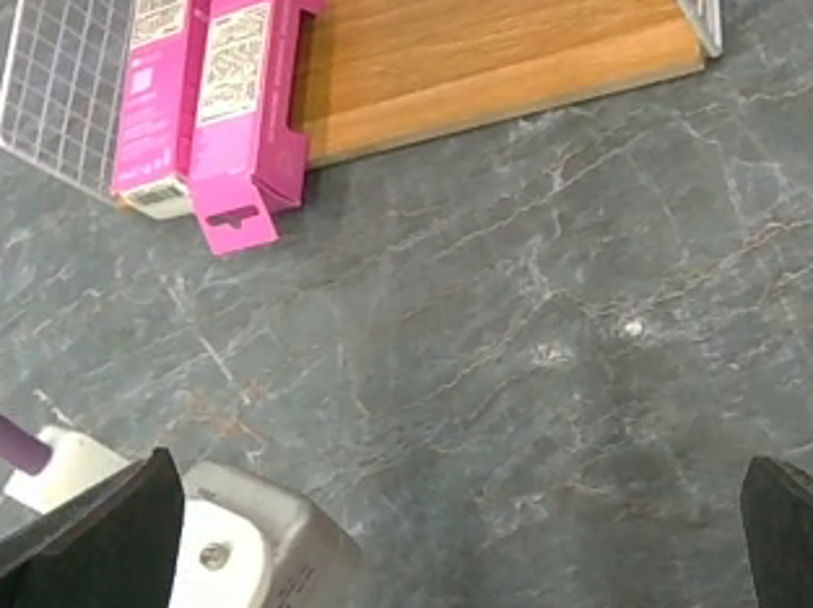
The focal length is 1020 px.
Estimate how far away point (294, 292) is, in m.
0.442
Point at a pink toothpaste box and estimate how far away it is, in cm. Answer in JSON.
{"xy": [250, 157], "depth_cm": 40.9}
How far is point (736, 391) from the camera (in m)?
0.335
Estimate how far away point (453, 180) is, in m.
0.417
